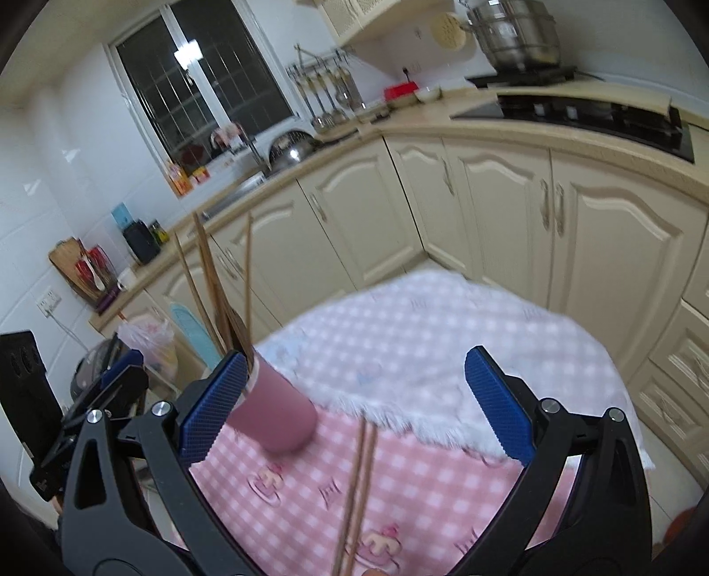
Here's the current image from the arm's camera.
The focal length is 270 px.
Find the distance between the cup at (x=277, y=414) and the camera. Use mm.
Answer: 232
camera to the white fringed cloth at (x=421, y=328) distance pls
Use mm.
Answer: 322
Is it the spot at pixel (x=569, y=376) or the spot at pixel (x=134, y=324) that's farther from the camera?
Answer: spot at pixel (x=134, y=324)
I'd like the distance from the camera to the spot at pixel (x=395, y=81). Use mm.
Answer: 1529
